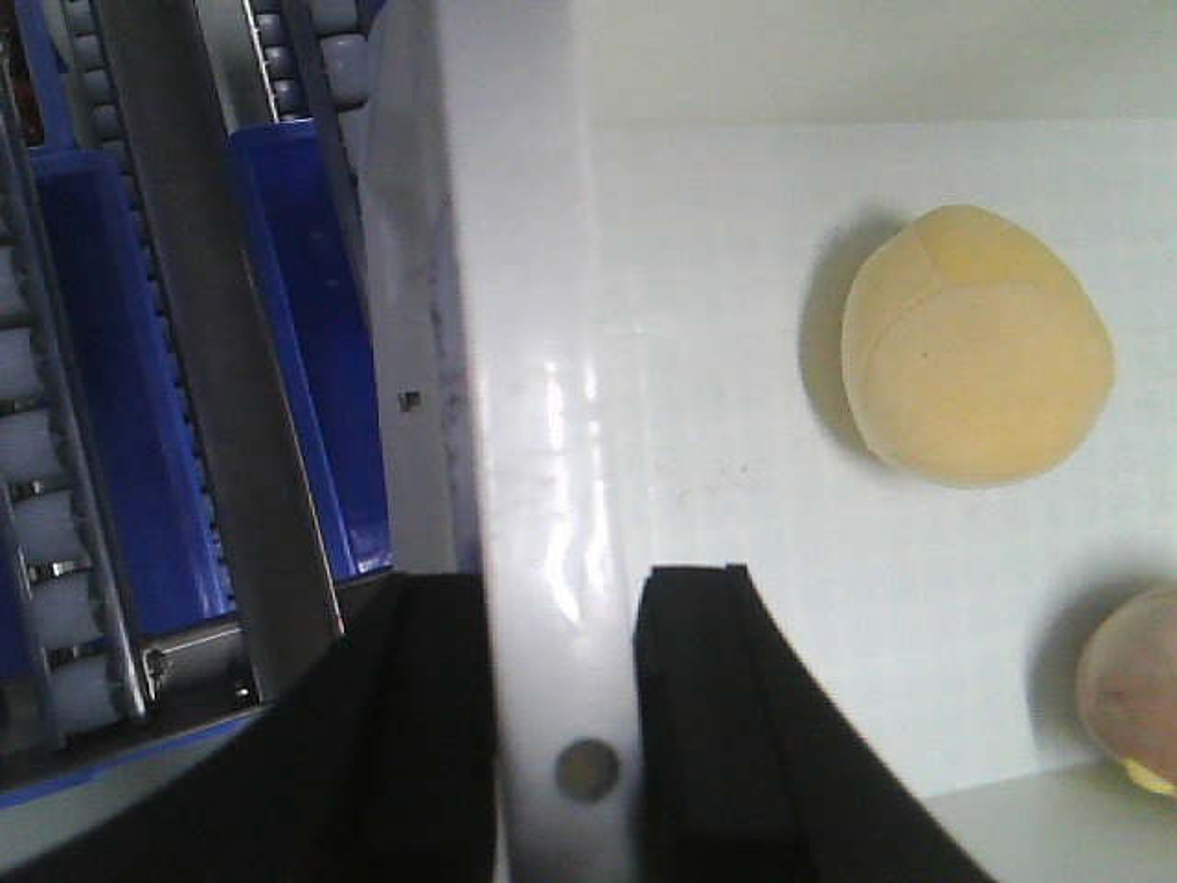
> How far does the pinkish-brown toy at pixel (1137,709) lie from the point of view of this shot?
30.9 centimetres
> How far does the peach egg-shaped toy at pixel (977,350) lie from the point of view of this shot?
29.5 centimetres
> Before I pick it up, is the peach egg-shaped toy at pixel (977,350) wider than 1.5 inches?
yes
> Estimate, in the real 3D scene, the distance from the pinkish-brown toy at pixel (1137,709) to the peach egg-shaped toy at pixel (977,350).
13.6 centimetres
